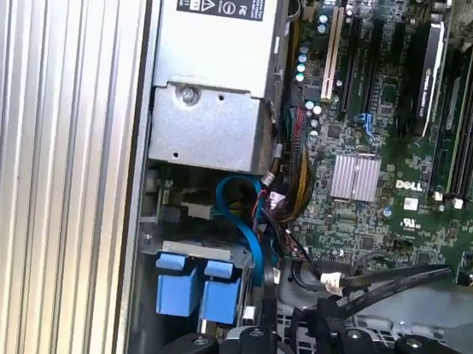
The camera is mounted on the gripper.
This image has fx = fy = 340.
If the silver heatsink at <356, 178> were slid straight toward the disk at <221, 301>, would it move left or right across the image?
left
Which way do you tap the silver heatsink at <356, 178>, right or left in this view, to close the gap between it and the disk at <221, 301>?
left
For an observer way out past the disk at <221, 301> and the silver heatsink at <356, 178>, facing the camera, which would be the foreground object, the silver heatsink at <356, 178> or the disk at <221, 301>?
the silver heatsink
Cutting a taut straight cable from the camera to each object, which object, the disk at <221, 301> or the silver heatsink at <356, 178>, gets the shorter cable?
the disk
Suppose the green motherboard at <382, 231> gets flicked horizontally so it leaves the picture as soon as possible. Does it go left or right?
right
